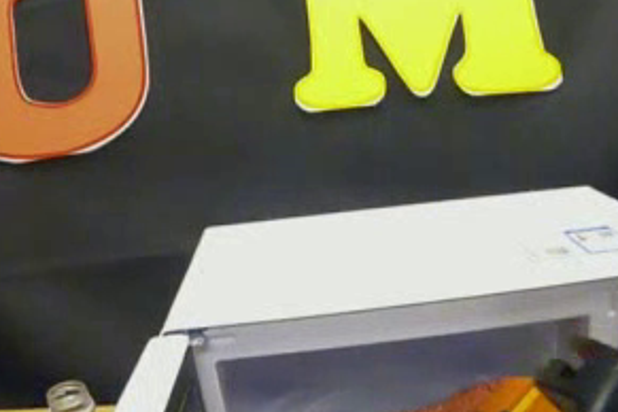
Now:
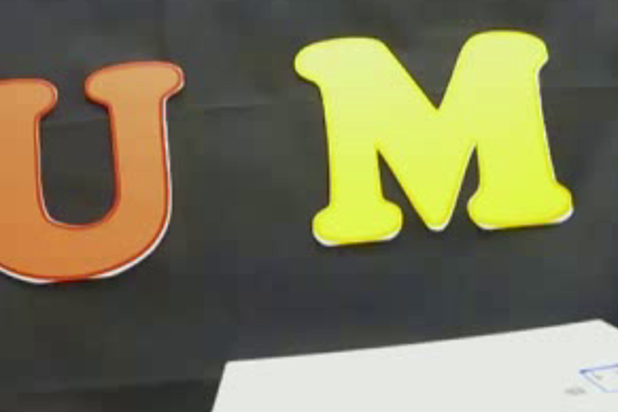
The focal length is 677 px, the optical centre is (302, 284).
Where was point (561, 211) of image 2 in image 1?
[550, 79]
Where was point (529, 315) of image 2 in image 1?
[517, 181]
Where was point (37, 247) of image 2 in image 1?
[15, 127]
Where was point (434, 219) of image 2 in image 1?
[419, 85]
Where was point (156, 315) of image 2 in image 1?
[136, 189]
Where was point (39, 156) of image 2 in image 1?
[14, 38]
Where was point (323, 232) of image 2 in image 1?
[305, 99]
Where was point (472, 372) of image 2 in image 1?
[451, 234]
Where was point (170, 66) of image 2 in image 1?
out of view
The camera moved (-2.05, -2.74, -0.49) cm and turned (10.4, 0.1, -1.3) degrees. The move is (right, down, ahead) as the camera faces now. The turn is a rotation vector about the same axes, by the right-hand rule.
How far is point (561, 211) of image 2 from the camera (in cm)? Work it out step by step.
In image 1: (550, 79)
Lens distortion: too large to triangulate
Depth by eye ≈ 82.4 cm
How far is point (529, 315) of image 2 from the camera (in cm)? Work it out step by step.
In image 1: (517, 181)
Lens distortion: too large to triangulate
Depth by eye ≈ 82.8 cm
